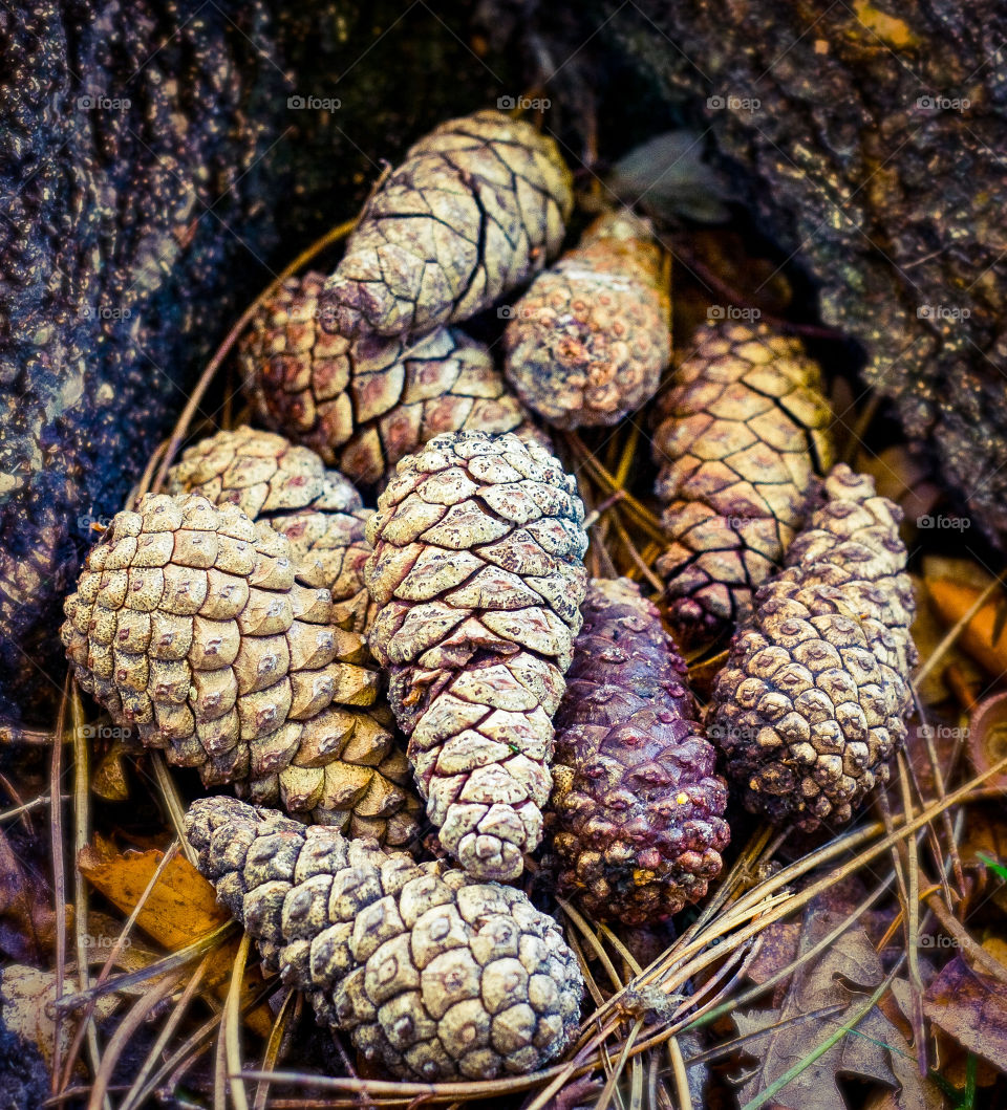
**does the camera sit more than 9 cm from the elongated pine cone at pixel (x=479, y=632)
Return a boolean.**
True

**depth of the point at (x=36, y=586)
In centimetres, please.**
The depth is 19.1 cm.

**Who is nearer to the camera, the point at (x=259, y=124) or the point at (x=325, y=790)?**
The closer one is the point at (x=325, y=790).

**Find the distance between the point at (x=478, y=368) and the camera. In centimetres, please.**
Close to 22.0 cm.

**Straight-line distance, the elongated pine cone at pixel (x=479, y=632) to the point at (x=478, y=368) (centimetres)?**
About 5.8 cm, straight-line.

